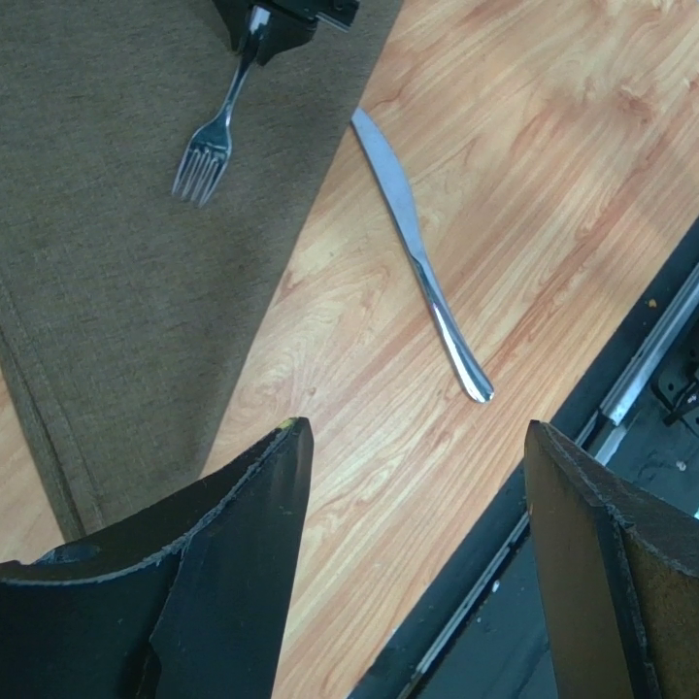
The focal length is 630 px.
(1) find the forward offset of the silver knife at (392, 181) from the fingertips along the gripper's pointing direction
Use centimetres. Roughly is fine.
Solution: 29 centimetres from the fingertips.
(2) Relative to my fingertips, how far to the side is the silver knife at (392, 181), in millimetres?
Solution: It's 21 millimetres to the left.
